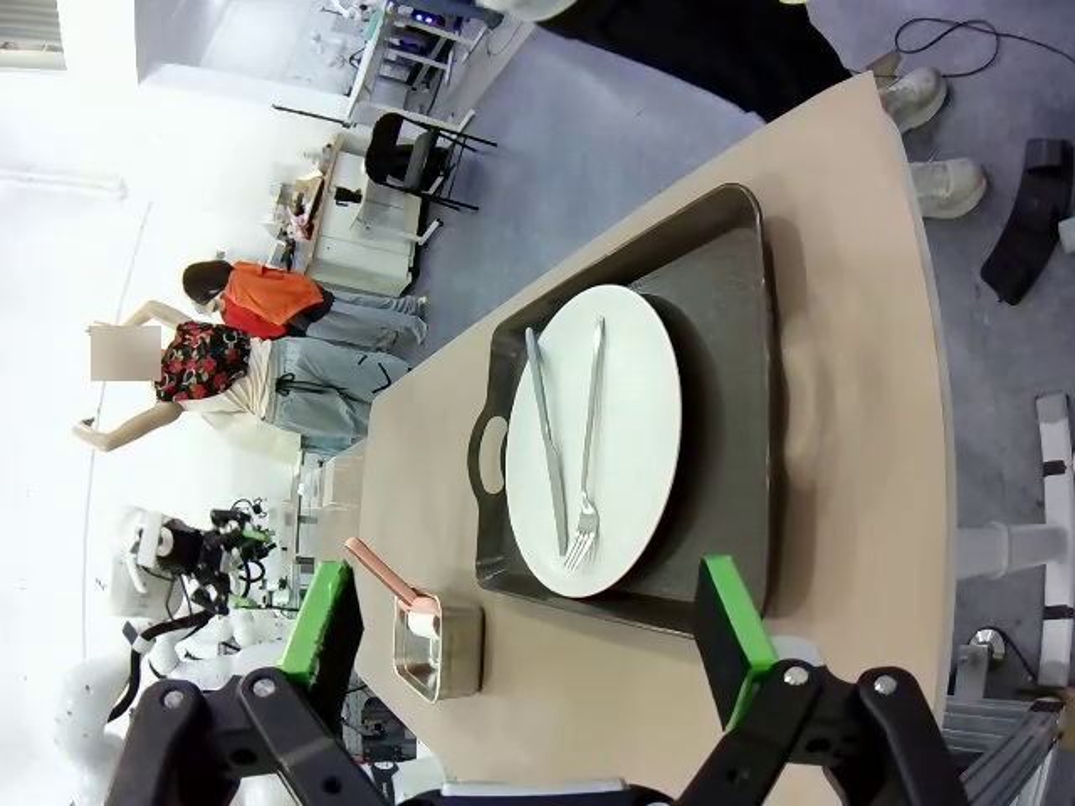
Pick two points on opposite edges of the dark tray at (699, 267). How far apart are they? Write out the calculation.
Real span ≈ 29.6 cm
Opposite edges: (623, 247), (623, 620)
Span in pixels = 620 − 247 = 373 px
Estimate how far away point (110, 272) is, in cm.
377.4
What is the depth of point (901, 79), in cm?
105.5
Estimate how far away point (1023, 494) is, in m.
0.817
